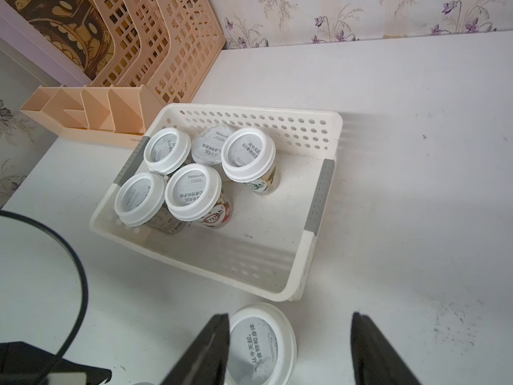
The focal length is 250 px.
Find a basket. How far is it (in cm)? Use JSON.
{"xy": [254, 255], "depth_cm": 33.0}
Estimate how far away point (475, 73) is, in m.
0.378
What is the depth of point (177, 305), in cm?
33.0
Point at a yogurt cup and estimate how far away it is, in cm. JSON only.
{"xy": [249, 165], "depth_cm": 29.9}
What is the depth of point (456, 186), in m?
0.306
